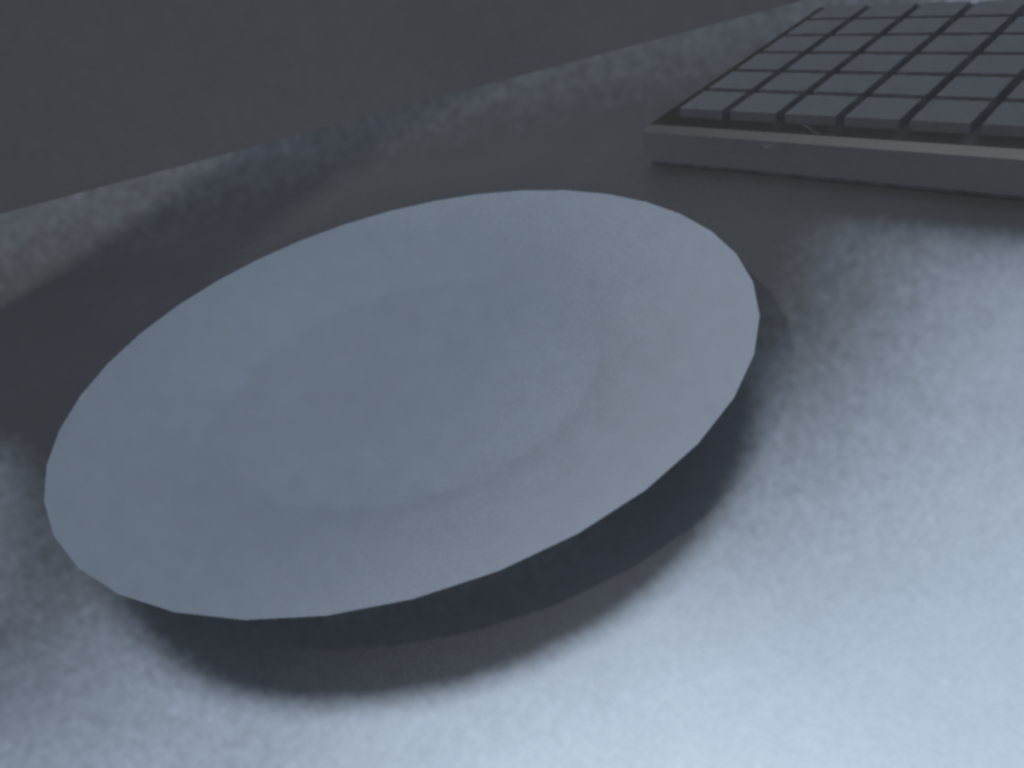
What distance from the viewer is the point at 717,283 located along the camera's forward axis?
0.689 feet

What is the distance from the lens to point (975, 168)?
239mm

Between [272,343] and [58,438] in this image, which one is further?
[272,343]

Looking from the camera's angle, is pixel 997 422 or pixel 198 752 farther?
pixel 997 422

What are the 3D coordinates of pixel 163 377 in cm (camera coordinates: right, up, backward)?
(-9.1, 0.2, -23.5)

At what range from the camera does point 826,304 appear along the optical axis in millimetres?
217

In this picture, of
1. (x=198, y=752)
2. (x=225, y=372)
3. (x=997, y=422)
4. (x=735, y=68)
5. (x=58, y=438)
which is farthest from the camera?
(x=735, y=68)

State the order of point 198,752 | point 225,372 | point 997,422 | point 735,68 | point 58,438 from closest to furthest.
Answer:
1. point 198,752
2. point 997,422
3. point 58,438
4. point 225,372
5. point 735,68

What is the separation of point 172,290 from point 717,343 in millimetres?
202

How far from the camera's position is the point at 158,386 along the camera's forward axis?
23.2 centimetres

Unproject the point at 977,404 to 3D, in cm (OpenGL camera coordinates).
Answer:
(9.2, -0.4, -17.7)

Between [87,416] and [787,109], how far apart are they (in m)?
0.223

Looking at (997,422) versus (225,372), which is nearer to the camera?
(997,422)

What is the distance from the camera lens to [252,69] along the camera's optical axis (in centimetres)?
56.6

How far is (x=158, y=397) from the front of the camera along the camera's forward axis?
22.8 cm

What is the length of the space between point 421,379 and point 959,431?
0.119 m

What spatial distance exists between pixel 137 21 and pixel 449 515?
0.495 metres

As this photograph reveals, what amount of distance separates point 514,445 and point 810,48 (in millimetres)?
218

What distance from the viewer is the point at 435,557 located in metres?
0.156

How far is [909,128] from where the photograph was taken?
0.256m

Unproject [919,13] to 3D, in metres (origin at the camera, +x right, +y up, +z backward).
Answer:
(0.149, 0.136, -0.328)

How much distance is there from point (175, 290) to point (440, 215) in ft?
0.330

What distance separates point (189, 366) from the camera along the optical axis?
0.239m
